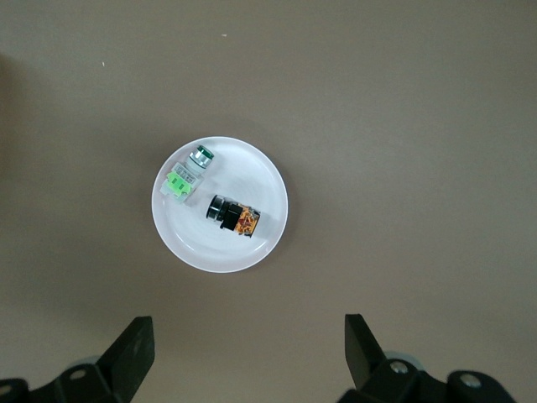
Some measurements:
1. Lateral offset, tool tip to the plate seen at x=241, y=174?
I'd say 0.026 m left.
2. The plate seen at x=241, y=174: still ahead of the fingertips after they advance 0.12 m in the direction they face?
yes
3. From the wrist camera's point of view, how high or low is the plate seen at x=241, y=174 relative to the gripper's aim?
Jog 0.066 m up.
